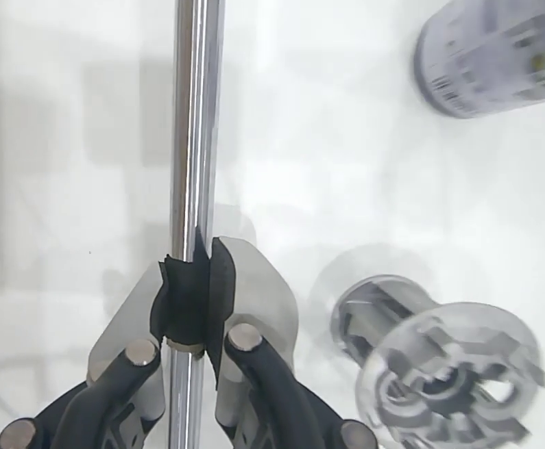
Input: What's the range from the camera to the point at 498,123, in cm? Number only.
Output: 15.8
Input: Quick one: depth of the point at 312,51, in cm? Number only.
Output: 14.5
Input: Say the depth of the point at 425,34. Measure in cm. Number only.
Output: 14.6
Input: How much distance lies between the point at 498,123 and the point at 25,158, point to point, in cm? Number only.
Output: 21.0
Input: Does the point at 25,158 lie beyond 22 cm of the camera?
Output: No.
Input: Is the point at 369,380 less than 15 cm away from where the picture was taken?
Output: Yes.
